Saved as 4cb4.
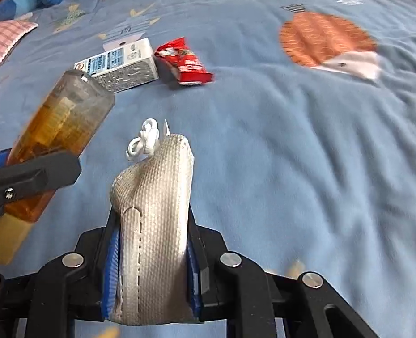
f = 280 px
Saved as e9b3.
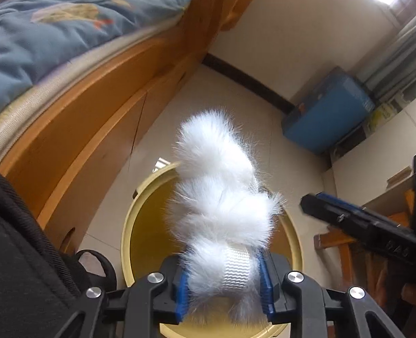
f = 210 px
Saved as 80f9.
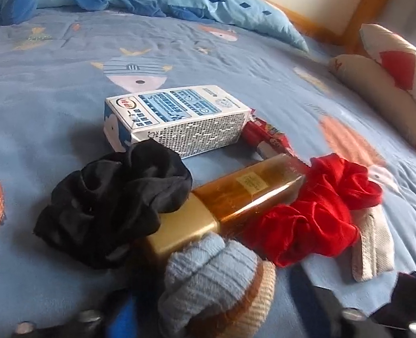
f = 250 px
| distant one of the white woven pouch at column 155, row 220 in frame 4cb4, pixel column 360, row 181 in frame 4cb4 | pixel column 360, row 181 in frame 4cb4 |
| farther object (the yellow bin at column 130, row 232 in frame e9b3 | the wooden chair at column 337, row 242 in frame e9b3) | wooden chair |
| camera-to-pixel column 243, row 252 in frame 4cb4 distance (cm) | 19.0 |
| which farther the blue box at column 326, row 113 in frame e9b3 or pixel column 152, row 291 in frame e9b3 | blue box at column 326, row 113 in frame e9b3 |
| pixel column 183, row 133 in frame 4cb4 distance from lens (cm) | 25.9 |
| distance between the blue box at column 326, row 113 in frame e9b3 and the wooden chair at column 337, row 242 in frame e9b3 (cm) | 59.7 |
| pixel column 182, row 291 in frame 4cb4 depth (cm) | 8.8 |
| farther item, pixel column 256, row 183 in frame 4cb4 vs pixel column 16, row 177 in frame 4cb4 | pixel column 256, row 183 in frame 4cb4 |
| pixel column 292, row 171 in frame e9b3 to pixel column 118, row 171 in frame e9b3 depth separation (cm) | 35.5 |
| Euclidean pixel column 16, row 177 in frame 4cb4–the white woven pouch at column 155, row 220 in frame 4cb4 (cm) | 6.8 |
